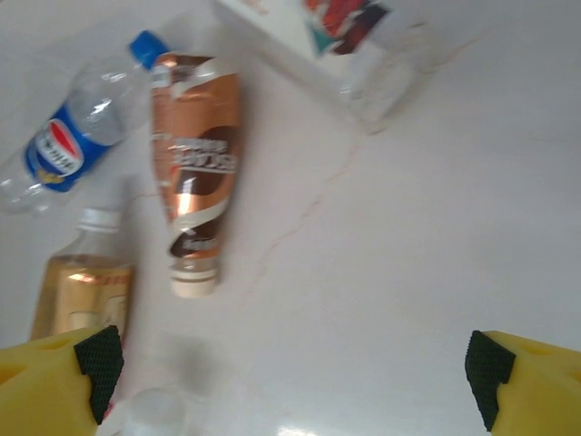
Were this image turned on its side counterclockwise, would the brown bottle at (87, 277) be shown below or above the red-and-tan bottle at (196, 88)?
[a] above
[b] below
[b] below
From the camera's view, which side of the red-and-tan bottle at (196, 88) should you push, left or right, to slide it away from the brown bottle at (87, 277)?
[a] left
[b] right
[a] left
